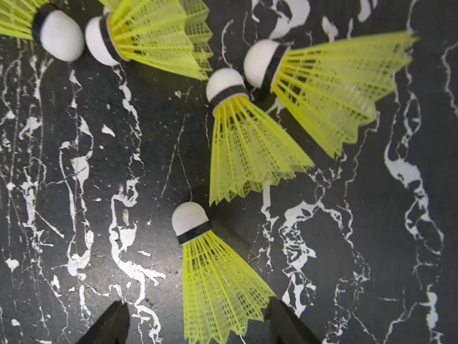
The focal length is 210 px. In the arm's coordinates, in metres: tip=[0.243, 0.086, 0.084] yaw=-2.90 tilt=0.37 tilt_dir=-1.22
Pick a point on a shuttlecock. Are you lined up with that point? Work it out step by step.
Shuttlecock: pixel (227, 295)
Going straight down, the gripper lands at: (202, 263)
Offset right in the picture: about 0.016 m
Offset up in the picture: about -0.013 m
Picture right, in the arm's axes = (cos(yaw), sin(yaw)) = (cos(-2.90), sin(-2.90)) = (-0.971, -0.239)
Picture up, in the arm's axes = (-sin(yaw), cos(yaw)) = (0.239, -0.971)
Move = offset right * picture right + offset up * picture up = 0.016 * (-0.971, -0.239) + (-0.013) * (0.239, -0.971) = (-0.019, 0.009) m
Goal = tip + move = (0.243, 0.086) + (-0.019, 0.009) = (0.224, 0.095) m
Distance to move = sqrt((-0.019)^2 + 0.009^2) = 0.021 m
Lined up (within 0.02 m)? 0.021 >= 0.02, so no
